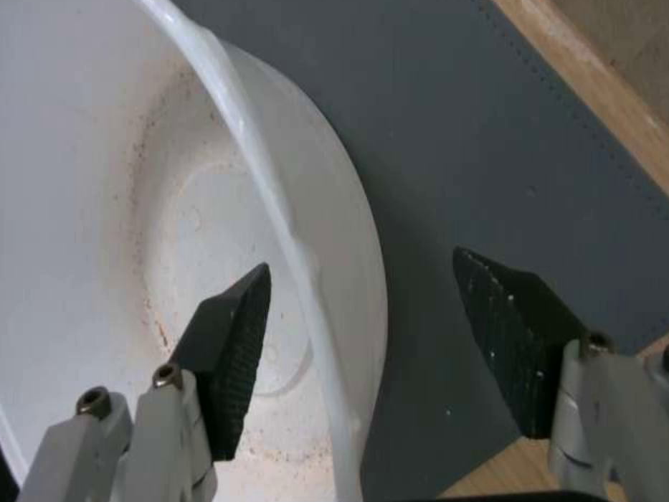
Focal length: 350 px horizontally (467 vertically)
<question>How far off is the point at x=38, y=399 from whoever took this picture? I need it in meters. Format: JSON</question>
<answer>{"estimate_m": 0.194}</answer>
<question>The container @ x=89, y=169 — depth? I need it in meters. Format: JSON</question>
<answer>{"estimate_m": 0.203}</answer>
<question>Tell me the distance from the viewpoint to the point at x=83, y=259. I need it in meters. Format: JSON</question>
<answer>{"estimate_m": 0.215}</answer>
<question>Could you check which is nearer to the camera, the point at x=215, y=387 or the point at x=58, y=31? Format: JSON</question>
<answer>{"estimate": "point at x=215, y=387"}</answer>
